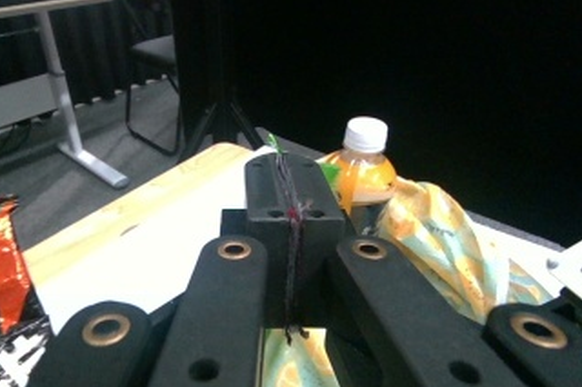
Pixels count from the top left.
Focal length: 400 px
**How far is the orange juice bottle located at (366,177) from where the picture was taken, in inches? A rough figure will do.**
Maybe 12 in.

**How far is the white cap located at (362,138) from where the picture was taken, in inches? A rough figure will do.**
Maybe 12 in.

